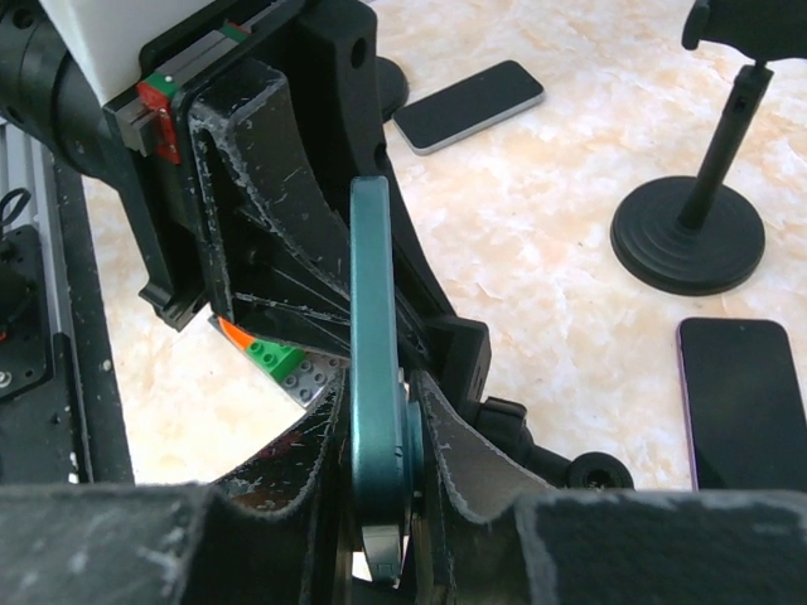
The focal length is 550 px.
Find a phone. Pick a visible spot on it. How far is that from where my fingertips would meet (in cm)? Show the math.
Where the fingertips would meet: at (388, 381), depth ~ 14.9 cm
Phone: at (749, 437), depth ~ 34.9 cm
Ahead = object depth - fingertip depth = 34.9 - 14.9 = 20.0 cm
Right of the fingertips ~ 22.8 cm
Down from the fingertips ~ 6.4 cm
Total distance = sqrt(ahead**2 + right**2 + down**2) = sqrt(20.0**2 + 22.8**2 + 6.4**2) = 31.0 cm
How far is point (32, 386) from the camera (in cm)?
45.7
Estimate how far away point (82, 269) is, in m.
0.540
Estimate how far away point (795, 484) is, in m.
0.330
